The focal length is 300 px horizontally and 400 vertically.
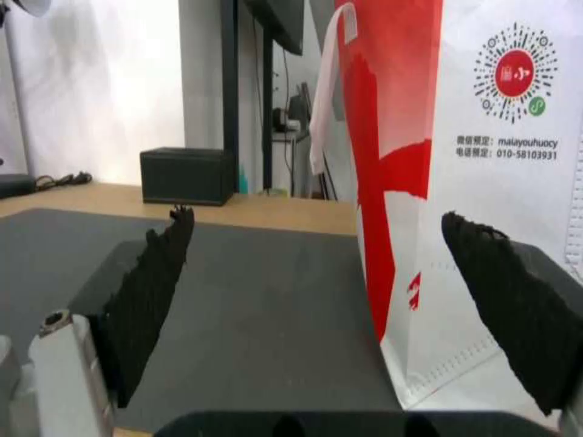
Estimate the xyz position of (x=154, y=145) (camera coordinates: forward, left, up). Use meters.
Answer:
(0.868, 0.409, 0.161)

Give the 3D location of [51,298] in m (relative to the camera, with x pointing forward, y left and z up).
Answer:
(0.379, 0.313, -0.078)

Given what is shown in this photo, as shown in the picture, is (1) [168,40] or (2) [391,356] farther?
(1) [168,40]

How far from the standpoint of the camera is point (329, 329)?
0.35 m

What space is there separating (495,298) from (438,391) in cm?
17.2

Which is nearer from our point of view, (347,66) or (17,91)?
(347,66)

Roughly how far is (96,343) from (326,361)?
0.850 feet

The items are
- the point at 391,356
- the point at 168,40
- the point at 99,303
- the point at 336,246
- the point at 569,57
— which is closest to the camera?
the point at 99,303

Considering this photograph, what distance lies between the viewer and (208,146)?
99.8cm

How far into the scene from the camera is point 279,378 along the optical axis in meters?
0.28

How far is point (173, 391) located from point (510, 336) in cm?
26.3

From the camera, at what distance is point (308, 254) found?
0.52 m

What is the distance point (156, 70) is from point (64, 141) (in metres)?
0.36

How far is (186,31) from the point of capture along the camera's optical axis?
0.83 metres

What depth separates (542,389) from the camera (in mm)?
81

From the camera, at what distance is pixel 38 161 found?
930 millimetres

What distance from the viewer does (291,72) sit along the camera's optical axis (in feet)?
8.99

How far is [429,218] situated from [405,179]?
2.7 centimetres

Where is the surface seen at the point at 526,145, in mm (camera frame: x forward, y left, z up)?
(197, -156, 36)

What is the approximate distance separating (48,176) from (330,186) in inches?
95.27

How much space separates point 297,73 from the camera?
2.74 meters

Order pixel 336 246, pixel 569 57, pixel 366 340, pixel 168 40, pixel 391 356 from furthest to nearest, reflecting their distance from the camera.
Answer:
pixel 168 40 → pixel 336 246 → pixel 366 340 → pixel 391 356 → pixel 569 57
